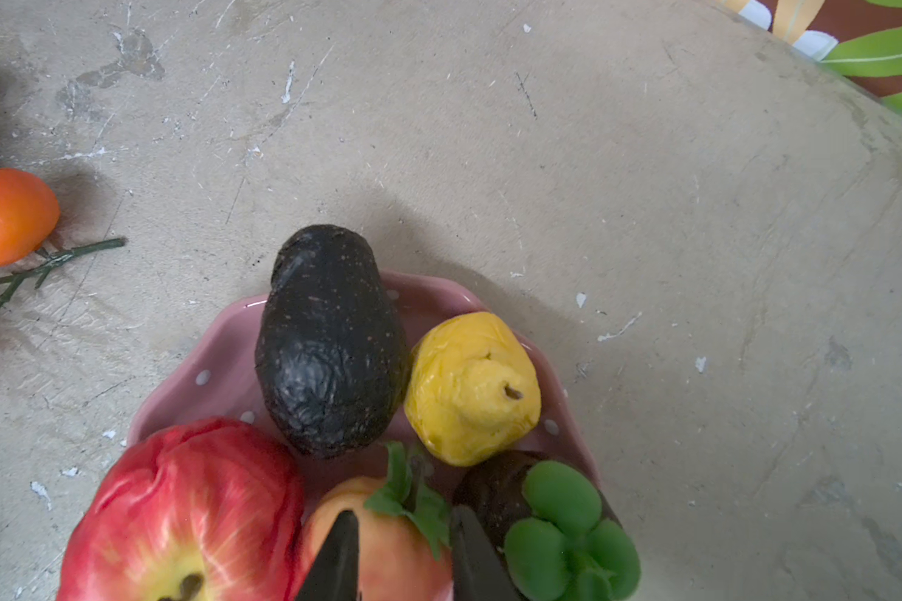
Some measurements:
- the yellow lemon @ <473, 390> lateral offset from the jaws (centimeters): 2.6 to the right
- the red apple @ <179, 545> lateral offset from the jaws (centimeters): 5.7 to the left
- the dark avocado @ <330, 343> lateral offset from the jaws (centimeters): 2.2 to the left
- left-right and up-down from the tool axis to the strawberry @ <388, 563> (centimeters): 0.3 to the left; 3.0 down
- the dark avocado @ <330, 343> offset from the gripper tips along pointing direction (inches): 2.1
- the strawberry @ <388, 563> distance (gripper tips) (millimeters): 32
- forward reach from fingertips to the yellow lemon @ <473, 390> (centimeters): 4.9
